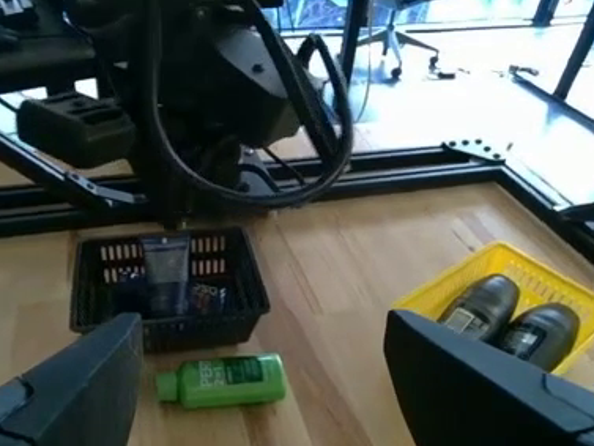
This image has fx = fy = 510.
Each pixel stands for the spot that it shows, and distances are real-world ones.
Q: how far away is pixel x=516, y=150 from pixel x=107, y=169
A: 2477 mm
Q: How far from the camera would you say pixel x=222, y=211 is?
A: 577 mm
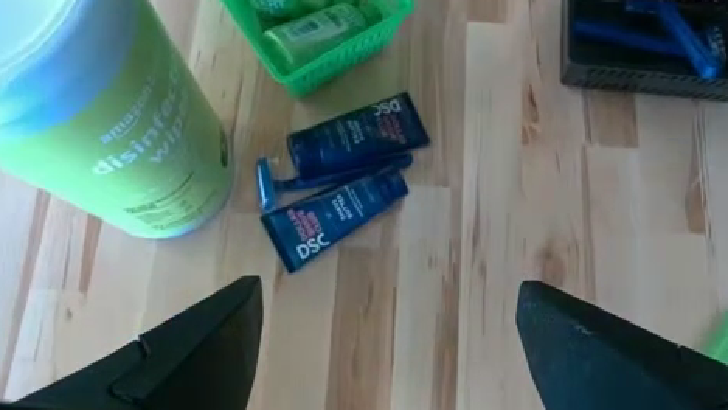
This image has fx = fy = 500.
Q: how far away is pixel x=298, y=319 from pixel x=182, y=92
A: 173 mm
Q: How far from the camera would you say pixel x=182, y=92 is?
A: 263 mm
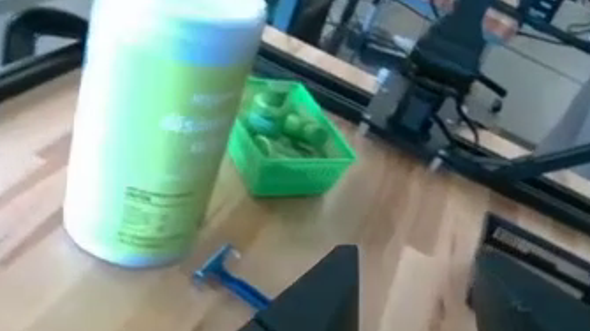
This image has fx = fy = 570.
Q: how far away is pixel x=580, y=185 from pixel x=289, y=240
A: 533 mm
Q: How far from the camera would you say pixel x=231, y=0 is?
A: 388 mm
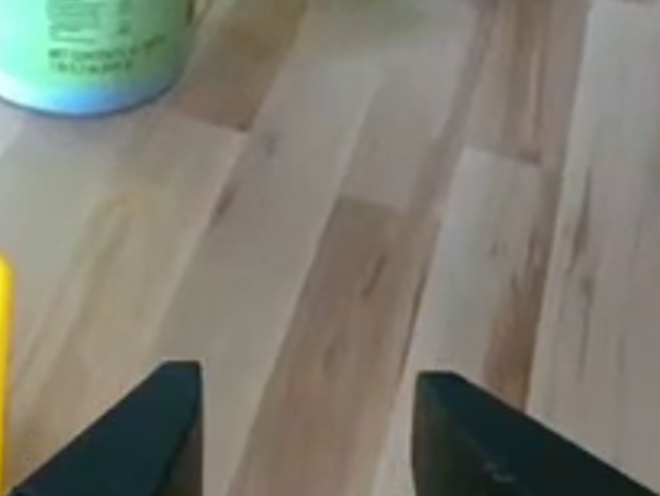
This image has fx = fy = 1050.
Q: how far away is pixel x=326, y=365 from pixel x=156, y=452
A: 295 mm
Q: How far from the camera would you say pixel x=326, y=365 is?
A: 376 mm
